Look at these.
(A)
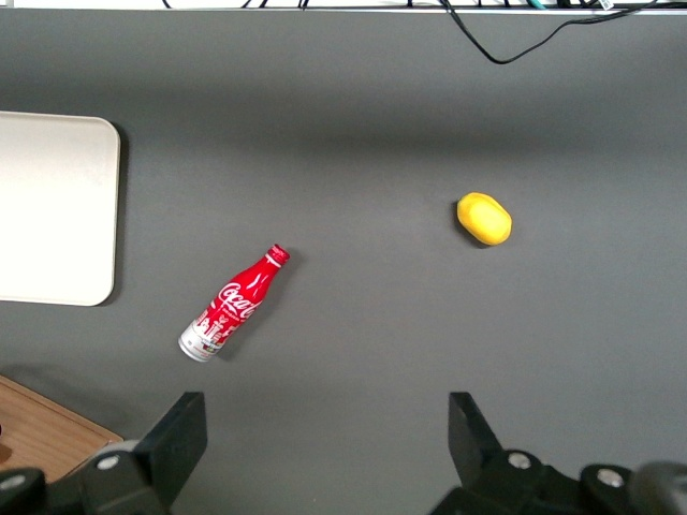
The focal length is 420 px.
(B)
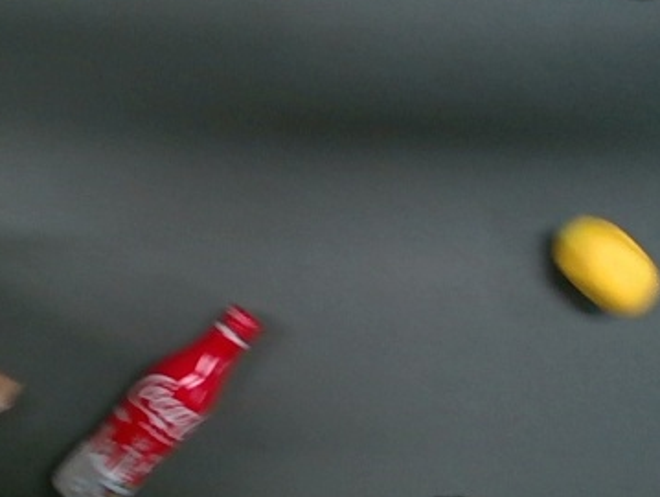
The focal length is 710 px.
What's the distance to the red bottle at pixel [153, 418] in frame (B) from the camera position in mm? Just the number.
483
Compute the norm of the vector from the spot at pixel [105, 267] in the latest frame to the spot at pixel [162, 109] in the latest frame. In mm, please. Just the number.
132
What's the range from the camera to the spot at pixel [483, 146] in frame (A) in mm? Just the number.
579
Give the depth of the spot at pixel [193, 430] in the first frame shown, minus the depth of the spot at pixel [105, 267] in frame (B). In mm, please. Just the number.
-410
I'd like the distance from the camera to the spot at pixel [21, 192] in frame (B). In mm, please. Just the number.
534
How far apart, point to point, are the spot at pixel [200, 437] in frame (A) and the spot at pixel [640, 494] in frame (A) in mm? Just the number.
124
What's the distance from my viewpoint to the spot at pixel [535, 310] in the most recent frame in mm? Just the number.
583
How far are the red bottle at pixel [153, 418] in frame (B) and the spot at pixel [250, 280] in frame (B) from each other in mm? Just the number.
133
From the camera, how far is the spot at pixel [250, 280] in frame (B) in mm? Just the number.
555
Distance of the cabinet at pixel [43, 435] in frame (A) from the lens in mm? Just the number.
541
